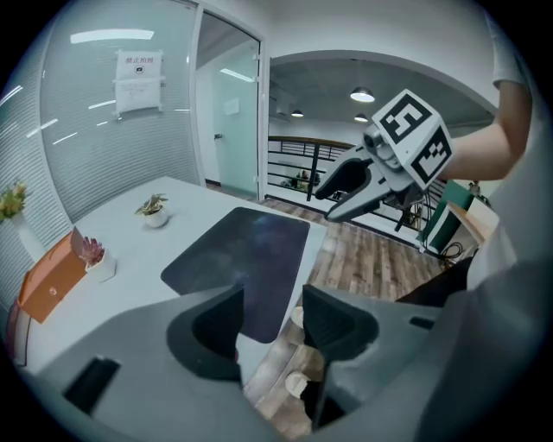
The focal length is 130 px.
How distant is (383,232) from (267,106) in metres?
2.278

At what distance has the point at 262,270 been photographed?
7.80 inches

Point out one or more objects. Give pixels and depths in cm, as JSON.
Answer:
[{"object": "mat", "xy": [246, 260], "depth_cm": 21.3}]

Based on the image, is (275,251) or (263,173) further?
(263,173)

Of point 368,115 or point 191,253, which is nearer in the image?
point 191,253

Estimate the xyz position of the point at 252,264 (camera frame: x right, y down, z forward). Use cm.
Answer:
(-3.6, 7.2, 20.7)

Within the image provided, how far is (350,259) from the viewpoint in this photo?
1.119 metres

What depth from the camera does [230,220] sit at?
30.7cm

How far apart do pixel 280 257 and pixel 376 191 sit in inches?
6.91

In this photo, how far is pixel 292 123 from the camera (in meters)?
4.508

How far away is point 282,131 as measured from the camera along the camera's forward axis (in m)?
4.857

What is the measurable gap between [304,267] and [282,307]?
0.077 m

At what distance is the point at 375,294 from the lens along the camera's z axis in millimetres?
808

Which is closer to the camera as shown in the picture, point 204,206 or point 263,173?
point 204,206

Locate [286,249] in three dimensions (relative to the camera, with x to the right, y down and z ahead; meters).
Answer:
(0.022, 0.054, 0.236)

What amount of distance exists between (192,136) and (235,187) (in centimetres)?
141.1

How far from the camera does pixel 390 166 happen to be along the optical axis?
115 millimetres

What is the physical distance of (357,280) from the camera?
92.8 cm
